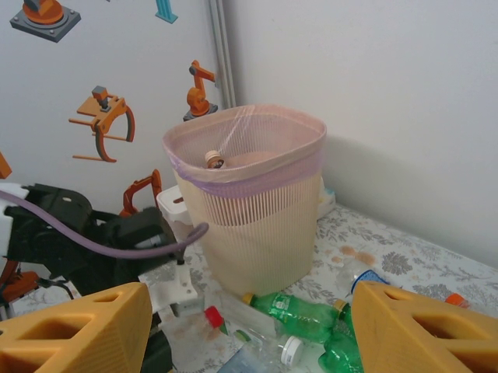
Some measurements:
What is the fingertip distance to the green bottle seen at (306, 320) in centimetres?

44

